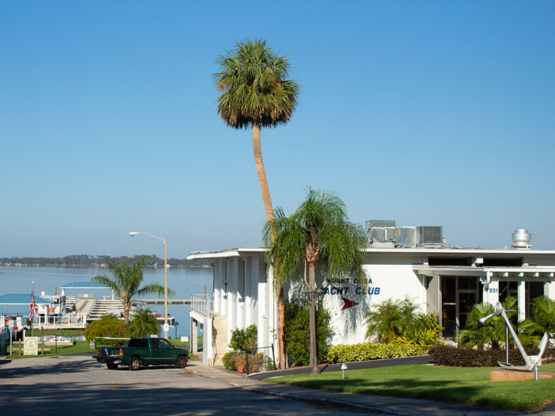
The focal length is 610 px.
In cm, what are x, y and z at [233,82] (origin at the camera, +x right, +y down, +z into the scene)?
(-196, -560, 2709)

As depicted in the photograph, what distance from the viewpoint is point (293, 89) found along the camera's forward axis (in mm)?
27516

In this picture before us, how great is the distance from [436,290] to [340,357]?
5436 millimetres

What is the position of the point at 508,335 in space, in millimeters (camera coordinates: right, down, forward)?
(8060, 4459, 21219)

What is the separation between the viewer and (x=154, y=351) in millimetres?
30438

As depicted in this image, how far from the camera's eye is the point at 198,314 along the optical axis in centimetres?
3722

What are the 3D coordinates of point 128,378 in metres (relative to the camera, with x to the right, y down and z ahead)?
(-6.03, 6.90, 24.67)

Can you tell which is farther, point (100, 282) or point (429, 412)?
point (100, 282)

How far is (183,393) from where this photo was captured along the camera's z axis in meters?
17.3

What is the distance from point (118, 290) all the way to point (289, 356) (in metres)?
23.6

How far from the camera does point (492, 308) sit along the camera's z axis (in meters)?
21.5

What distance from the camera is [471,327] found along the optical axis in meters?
22.1

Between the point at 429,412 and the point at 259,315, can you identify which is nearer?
the point at 429,412

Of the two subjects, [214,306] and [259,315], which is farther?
[214,306]

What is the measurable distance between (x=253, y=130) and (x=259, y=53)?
3442 millimetres

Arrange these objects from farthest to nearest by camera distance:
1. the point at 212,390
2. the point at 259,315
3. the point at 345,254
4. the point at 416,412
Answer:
1. the point at 259,315
2. the point at 345,254
3. the point at 212,390
4. the point at 416,412

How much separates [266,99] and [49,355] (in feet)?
87.9

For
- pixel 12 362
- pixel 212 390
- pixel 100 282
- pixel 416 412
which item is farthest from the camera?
pixel 100 282

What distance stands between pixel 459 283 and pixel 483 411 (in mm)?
16614

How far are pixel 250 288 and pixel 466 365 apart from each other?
42.3 feet

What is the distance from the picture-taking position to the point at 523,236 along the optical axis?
2778 cm

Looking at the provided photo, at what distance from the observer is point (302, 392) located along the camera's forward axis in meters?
16.5

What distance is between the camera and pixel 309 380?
18391 millimetres
